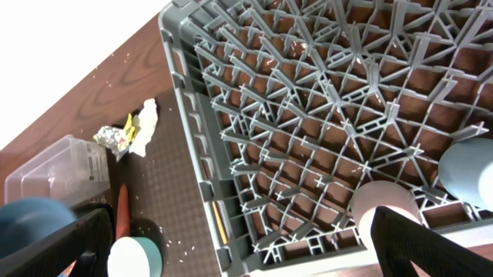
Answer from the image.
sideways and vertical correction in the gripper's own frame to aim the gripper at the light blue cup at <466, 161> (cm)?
Right 21.9 centimetres and down 5.2 centimetres.
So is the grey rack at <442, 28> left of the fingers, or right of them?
Right.
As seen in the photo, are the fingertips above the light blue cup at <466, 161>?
No.
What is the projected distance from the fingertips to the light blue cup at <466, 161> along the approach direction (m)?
Approximately 0.142 metres.
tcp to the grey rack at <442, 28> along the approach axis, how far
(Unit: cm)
Approximately 27.4 centimetres.
